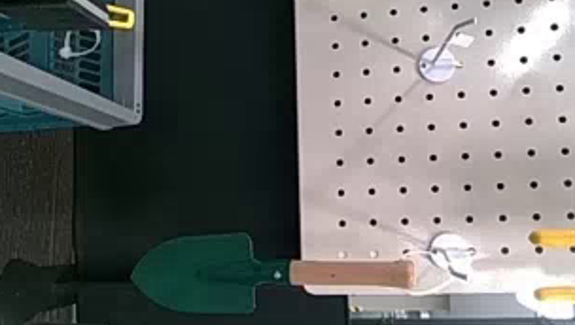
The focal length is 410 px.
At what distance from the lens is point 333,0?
411 mm

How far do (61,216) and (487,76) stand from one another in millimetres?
454

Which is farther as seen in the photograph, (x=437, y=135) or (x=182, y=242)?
(x=437, y=135)

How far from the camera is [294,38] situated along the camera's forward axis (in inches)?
17.10

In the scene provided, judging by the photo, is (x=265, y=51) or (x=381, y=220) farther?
(x=265, y=51)

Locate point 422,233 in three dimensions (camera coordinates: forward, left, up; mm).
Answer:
(365, -124, -65)

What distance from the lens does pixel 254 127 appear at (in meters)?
0.431

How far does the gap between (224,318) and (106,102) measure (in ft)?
0.846

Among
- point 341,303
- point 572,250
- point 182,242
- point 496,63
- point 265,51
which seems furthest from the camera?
point 265,51

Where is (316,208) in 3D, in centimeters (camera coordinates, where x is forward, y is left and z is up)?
(38.7, -2.8, -4.4)

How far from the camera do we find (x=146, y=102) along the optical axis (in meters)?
0.458

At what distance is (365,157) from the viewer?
1.262 ft

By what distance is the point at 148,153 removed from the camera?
45.0 cm

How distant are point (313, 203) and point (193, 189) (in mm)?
132

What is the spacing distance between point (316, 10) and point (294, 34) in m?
0.036

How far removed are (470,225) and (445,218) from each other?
2.2cm

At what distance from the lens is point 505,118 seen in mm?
364

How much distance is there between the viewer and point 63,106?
256mm

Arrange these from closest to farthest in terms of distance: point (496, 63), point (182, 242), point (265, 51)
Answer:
point (182, 242)
point (496, 63)
point (265, 51)

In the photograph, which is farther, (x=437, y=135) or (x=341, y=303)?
(x=341, y=303)

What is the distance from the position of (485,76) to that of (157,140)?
0.336 metres

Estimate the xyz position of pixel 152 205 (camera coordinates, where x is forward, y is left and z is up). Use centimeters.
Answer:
(44.3, 14.4, -4.6)

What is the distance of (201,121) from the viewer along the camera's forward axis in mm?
443
